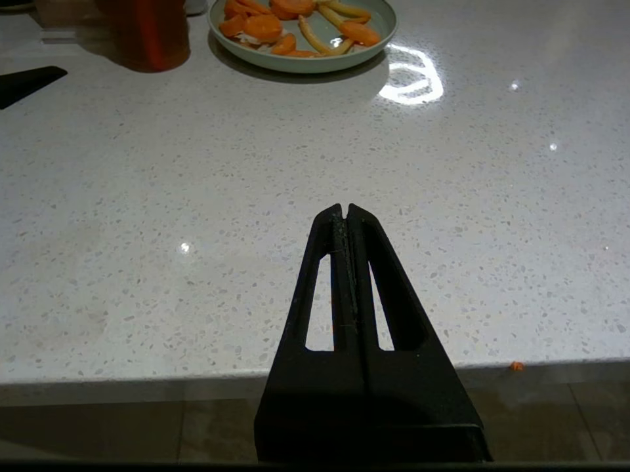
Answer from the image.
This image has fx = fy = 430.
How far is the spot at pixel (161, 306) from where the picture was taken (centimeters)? 26.4 cm
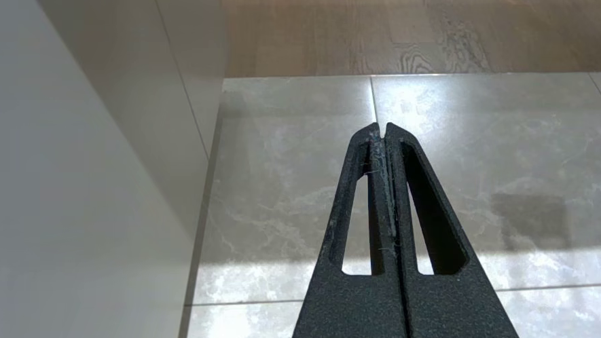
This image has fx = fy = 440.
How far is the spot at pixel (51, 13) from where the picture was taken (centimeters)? 36.9 cm
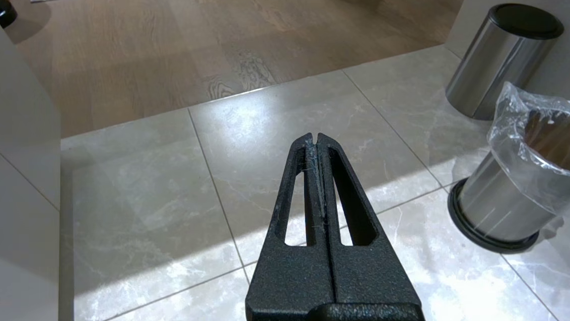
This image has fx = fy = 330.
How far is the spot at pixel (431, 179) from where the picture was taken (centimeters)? 98.0 cm
